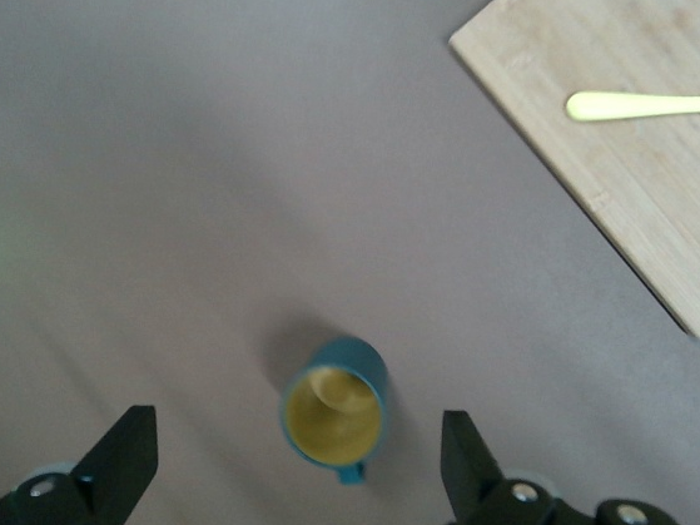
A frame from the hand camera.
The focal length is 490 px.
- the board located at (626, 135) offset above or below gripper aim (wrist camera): Up: 13.7 cm
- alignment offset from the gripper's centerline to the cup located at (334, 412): Right: 1.4 cm, down: 11.4 cm
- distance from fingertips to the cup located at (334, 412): 30.5 cm
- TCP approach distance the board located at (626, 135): 24.5 cm
